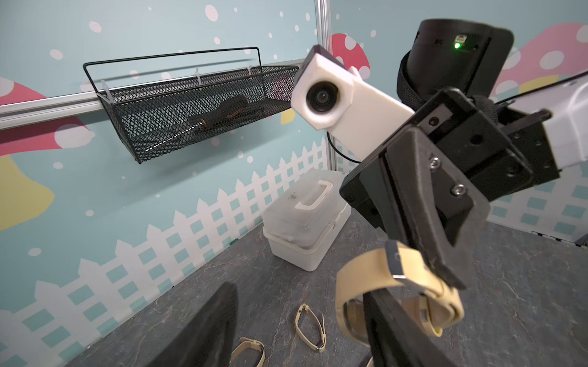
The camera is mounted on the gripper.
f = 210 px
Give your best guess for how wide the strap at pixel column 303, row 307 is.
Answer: Approx. 2.1 inches.
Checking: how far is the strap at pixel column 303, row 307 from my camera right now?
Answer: Approx. 16.5 inches.
